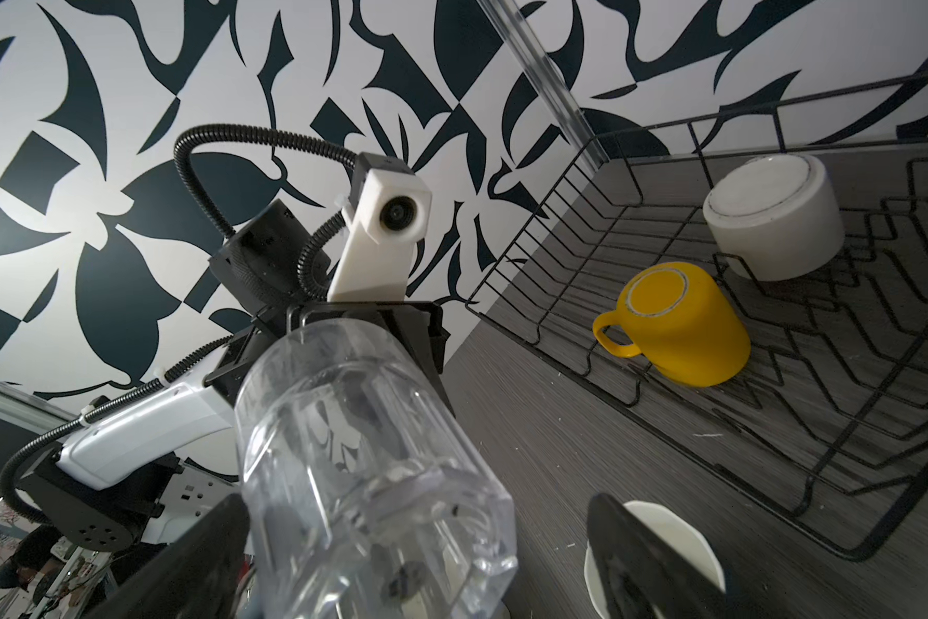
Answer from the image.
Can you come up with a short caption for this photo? Robot arms at work with cups beside a wire dish rack.
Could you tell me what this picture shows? A clear plastic cup is held up close to the camera, with another robot arm behind it and a black wire dish rack holding upside-down yellow and white cups on a dark wood-grain surface.
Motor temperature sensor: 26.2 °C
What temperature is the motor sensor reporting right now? The motor sensor reports 26.2 °C.
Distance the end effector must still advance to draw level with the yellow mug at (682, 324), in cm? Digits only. 19.6
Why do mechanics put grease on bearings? Grease reduces friction and wear between the moving parts and helps keep out dirt and moisture.
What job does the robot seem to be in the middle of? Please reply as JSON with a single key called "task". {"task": "handling a clear cup near a dish rack, possibly to place it on the rack"}
